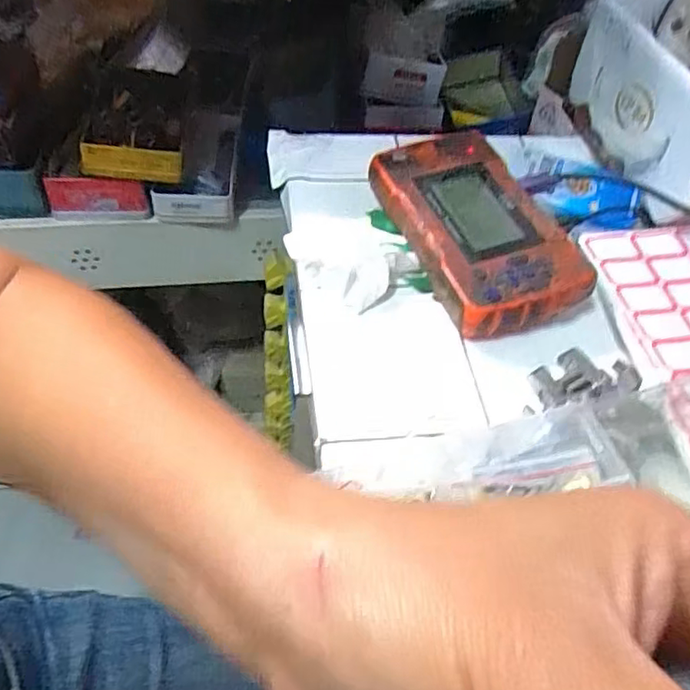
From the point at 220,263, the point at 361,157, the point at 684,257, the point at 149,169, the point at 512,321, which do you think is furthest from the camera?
the point at 220,263

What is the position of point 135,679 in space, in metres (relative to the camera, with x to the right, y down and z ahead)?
(-0.148, 0.236, 0.422)

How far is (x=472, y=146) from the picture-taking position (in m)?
0.452

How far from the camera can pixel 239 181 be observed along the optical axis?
0.628m

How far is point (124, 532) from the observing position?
0.526 feet

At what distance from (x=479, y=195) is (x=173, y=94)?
0.420 metres

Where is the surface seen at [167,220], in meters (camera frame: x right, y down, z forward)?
(-0.189, -0.133, 0.640)

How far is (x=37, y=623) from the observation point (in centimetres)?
42.4

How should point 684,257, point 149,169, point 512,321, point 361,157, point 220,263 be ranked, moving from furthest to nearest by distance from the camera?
point 220,263 → point 149,169 → point 361,157 → point 684,257 → point 512,321

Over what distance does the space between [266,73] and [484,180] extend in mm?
496

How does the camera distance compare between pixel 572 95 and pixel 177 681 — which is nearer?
pixel 177 681

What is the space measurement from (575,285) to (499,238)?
2.30 inches

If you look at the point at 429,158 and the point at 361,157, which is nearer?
the point at 429,158

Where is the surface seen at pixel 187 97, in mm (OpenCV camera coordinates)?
(-179, -281, 680)

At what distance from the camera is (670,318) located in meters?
0.391

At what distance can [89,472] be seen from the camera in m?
0.167

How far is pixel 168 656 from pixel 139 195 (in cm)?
42.8

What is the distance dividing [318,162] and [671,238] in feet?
0.908

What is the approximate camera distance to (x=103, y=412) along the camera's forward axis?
0.601 ft

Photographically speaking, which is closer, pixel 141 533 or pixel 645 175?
pixel 141 533

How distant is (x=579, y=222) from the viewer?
44.2 centimetres

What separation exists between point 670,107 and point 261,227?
15.85 inches

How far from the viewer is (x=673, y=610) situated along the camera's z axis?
96 millimetres
